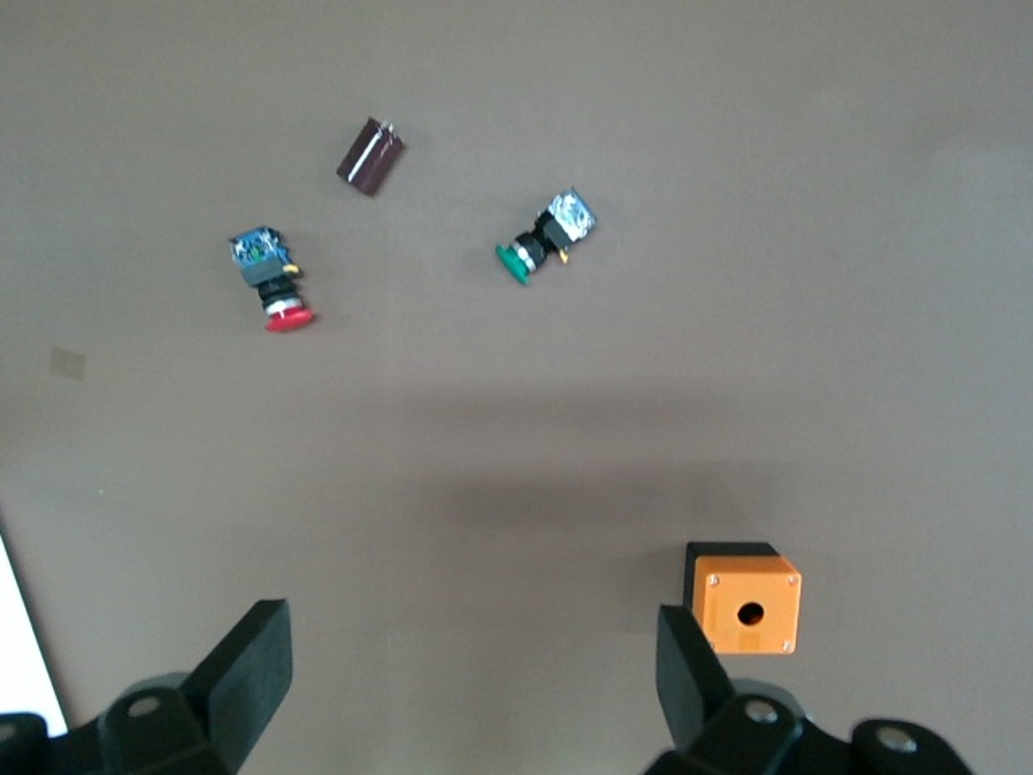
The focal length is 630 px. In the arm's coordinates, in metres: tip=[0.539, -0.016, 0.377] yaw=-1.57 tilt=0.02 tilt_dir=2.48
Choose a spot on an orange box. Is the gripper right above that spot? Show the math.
Orange box: pixel (744, 588)
Going straight down, the gripper lands at: (508, 403)
Offset right in the image ≈ 0.188 m
Offset up in the image ≈ -0.145 m
Image right, in the arm's axes = (cos(yaw), sin(yaw)) = (cos(-1.57), sin(-1.57)) = (0.001, -1.000)
Image up, in the arm's axes = (-sin(yaw), cos(yaw)) = (1.000, 0.001)
Move = offset right × image right + offset up × image up = 0.188 × (0.001, -1.000) + (-0.145) × (1.000, 0.001) = (-0.145, -0.188) m
Goal = tip + move = (0.539, -0.016) + (-0.145, -0.188) = (0.394, -0.204) m
Length of the move = √((-0.145)² + (-0.188)²) = 0.237 m
Lined up (within 0.02 m)? 0.237 ≥ 0.02, so no
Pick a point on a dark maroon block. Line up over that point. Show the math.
Dark maroon block: pixel (375, 152)
Going straight down, the gripper lands at: (508, 403)
Offset right in the image ≈ -0.100 m
Offset up in the image ≈ 0.201 m
Image right, in the arm's axes = (cos(yaw), sin(yaw)) = (cos(-1.57), sin(-1.57)) = (0.001, -1.000)
Image up, in the arm's axes = (-sin(yaw), cos(yaw)) = (1.000, 0.001)
Move = offset right × image right + offset up × image up = -0.100 × (0.001, -1.000) + 0.201 × (1.000, 0.001) = (0.201, 0.100) m
Goal = tip + move = (0.539, -0.016) + (0.201, 0.100) = (0.740, 0.084) m
Length of the move = √(0.201² + 0.100²) = 0.225 m
Already lined up (within 0.02 m)? 0.225 ≥ 0.02, so no
